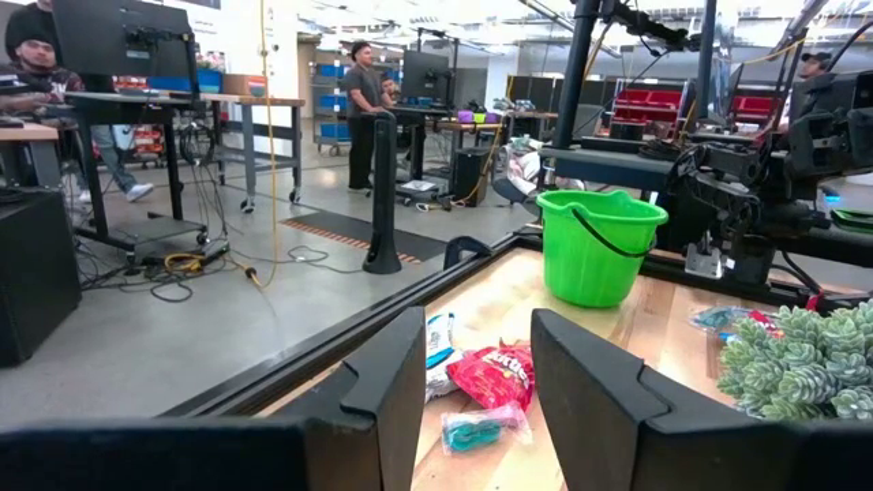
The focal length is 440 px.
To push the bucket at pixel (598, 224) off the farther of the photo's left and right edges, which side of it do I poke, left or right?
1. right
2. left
1.
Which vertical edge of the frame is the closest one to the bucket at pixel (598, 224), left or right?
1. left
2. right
2.
